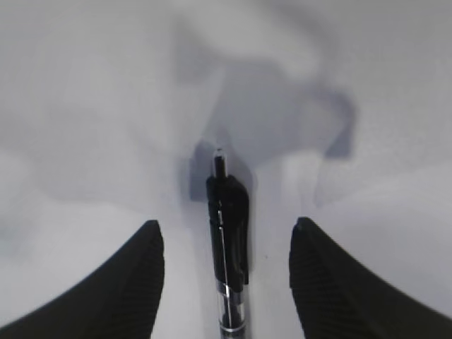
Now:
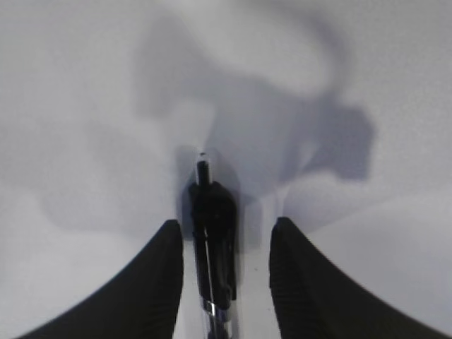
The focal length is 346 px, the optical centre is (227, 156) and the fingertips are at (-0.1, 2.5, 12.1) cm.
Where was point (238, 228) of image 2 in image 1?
[250, 218]
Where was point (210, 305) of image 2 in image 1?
[225, 287]
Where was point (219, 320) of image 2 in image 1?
[233, 301]
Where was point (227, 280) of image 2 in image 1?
[240, 265]
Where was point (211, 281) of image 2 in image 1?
[226, 265]
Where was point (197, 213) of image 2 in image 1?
[214, 203]
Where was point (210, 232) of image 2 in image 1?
[225, 220]
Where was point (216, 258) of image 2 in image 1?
[231, 244]
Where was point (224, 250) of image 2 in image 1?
[238, 237]
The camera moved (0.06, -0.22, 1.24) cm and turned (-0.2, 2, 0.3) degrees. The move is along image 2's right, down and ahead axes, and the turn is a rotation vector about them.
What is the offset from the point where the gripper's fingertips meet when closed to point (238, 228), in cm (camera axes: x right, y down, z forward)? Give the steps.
Same point in image 1: (250, 218)
Lens distortion: small
Without the rotation = (250, 218) rotated by (0.2, -2, -0.3) degrees = (238, 217)
Parallax in y = 217 − 228 = -11 px
Pixels from centre = 217 − 156 = 61 px
Depth = (focal length × move down − pixels from centre × move ahead) ÷ parallax = (346 × (-0.22) − 61 × 1.24) ÷ (-11) = (-76.12 − 75.64) ÷ (-11) = -151.76 ÷ (-11) = 13.8 cm
Right of the camera = (x − centre x) × depth ÷ focal length = (238 − 227) × 13.8 ÷ 346 = 0.4 cm
Down from the camera = (y − centre y) × depth ÷ focal length = (228 − 156) × 13.8 ÷ 346 = 2.9 cm
Offset = (right, down, depth) − fingertips = (0.4, 2.9, 13.8) − (-0.1, 2.5, 12.1) = (0.5, 0.4, 1.7) cm
Between the fingers? maybe
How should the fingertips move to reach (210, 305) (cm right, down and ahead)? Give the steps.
Same point in image 1: (225, 287)
Lens distortion: small
Without the rotation = (225, 287) rotated by (0.2, -2, -0.3) degrees = (214, 286)
Parallax in y = 286 − 305 = -19 px
Pixels from centre = 286 − 156 = 130 px
Depth = (focal length × move down − pixels from centre × move ahead) ÷ parallax = (346 × (-0.22) − 130 × 1.24) ÷ (-19) = (-76.12 − 161.2) ÷ (-19) = -237.32 ÷ (-19) = 12.5 cm
Right of the camera = (x − centre x) × depth ÷ focal length = (210 − 227) × 12.5 ÷ 346 = -0.6 cm
Down from the camera = (y − centre y) × depth ÷ focal length = (305 − 156) × 12.5 ÷ 346 = 5.4 cm
Offset = (right, down, depth) − fingertips = (-0.6, 5.4, 12.5) − (-0.1, 2.5, 12.1) = (-0.5, 2.9, 0.4) cm
Between the fingers? no
